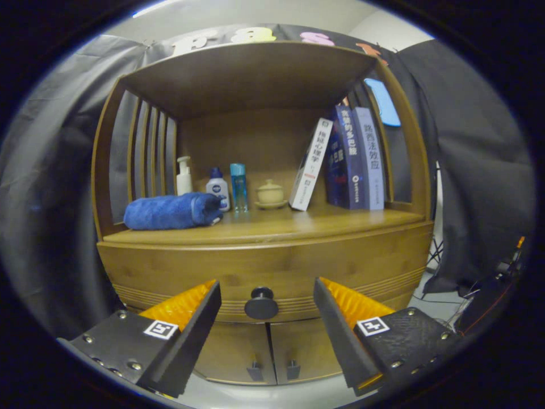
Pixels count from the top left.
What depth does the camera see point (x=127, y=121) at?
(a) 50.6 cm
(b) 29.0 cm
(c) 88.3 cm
(a) 50.6 cm
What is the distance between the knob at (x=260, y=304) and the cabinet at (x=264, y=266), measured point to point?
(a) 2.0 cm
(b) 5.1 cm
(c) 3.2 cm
(b) 5.1 cm
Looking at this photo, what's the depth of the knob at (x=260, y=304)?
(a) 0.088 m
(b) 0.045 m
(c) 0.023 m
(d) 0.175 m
(d) 0.175 m
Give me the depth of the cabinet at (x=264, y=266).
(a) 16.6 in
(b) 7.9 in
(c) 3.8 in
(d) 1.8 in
(b) 7.9 in
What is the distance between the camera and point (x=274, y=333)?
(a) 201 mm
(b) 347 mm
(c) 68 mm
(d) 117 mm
(a) 201 mm
